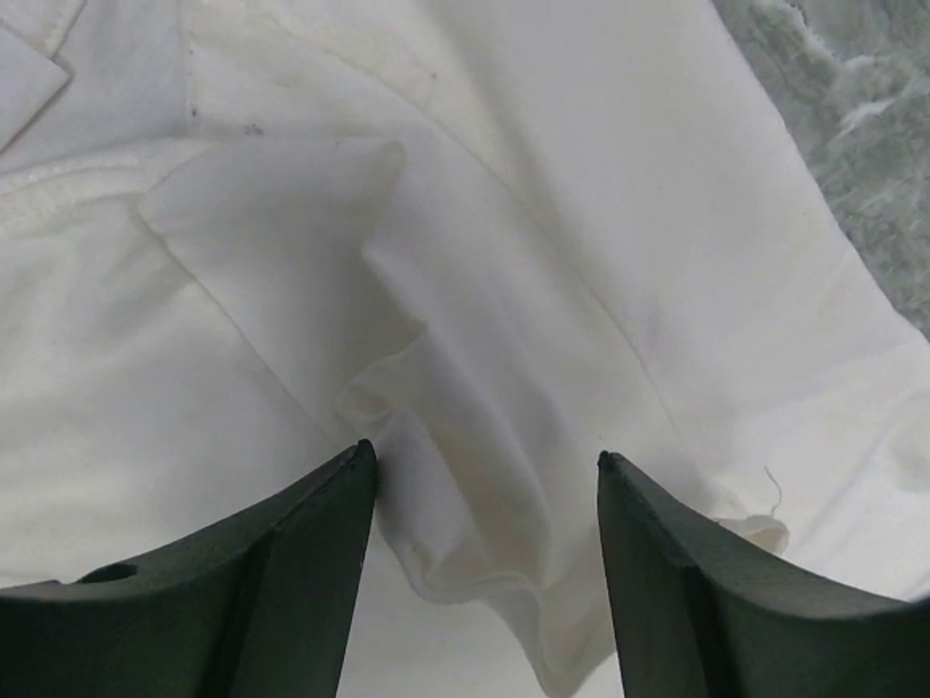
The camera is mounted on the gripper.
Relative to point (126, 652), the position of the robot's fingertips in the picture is higher.
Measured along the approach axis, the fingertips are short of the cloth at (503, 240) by 63 mm.
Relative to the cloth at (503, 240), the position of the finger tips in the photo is lower.
